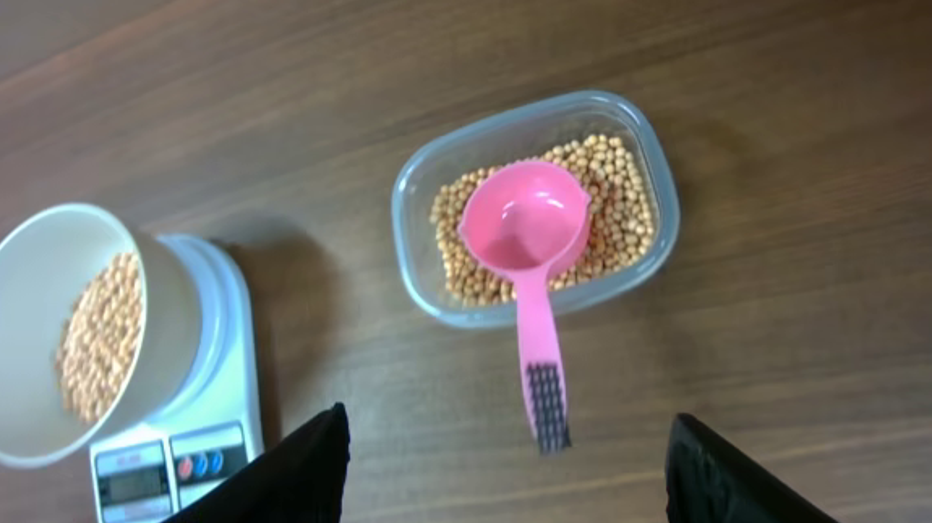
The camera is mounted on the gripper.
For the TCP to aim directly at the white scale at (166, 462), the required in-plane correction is 258 millimeters left and 238 millimeters down.
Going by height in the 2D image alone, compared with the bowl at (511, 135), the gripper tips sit lower.
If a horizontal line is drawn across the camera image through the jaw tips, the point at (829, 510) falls below it.
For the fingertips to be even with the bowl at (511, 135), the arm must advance 245 millimeters.
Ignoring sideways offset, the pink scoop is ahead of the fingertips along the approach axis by 234 millimeters.
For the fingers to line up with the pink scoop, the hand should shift 9 millimeters right.
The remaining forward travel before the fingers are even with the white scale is 213 millimeters.
